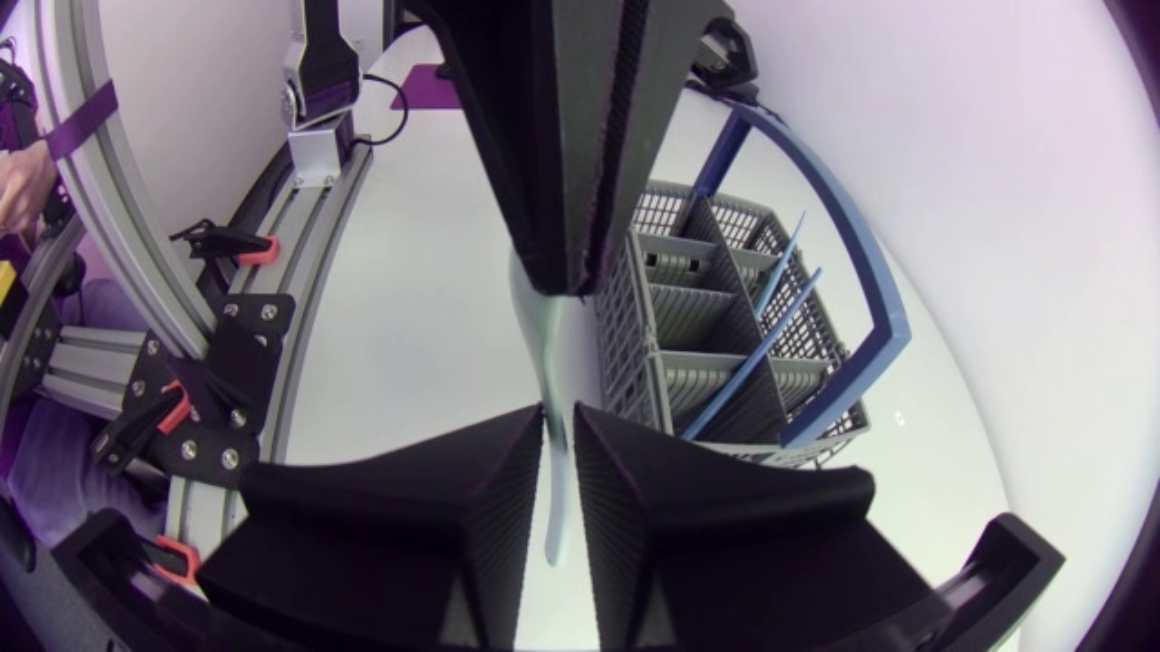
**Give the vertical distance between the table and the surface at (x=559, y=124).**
Its height is 25.7 cm.

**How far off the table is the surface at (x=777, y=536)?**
Its height is 24.5 cm.

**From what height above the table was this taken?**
It's 28.5 cm up.

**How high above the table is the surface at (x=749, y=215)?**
It's 10.8 cm up.

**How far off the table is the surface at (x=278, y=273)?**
It's 3.7 cm up.

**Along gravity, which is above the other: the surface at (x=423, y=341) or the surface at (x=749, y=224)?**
The surface at (x=749, y=224) is higher.

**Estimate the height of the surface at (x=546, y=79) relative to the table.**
Its height is 26.3 cm.

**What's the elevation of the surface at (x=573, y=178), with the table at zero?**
It's 24.9 cm up.

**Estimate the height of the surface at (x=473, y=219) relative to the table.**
Its height is 0.0 cm.

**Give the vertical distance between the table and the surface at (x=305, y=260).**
Its height is 3.8 cm.

